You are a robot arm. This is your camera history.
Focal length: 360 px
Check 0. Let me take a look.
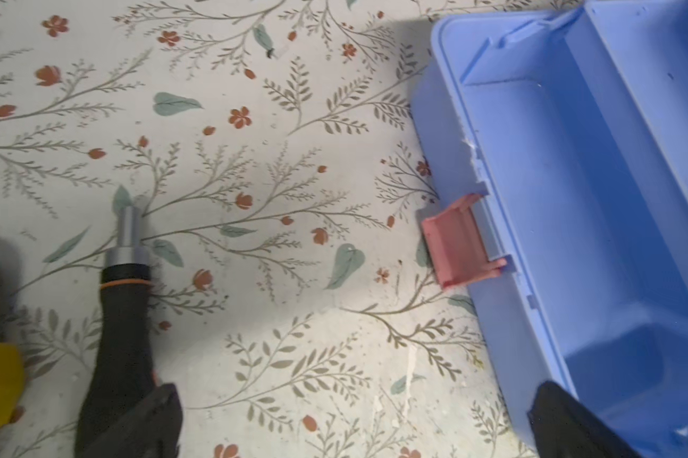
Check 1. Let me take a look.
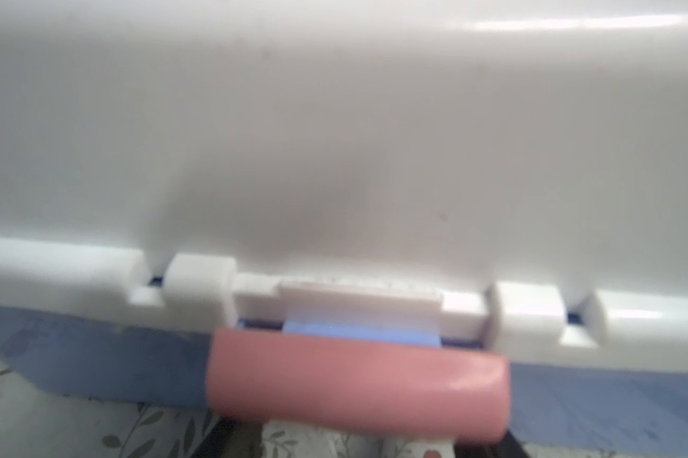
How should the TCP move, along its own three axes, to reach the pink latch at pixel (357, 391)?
1 mm right / 37 mm up / 24 mm back

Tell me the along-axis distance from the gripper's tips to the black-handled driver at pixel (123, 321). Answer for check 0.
About 79 mm

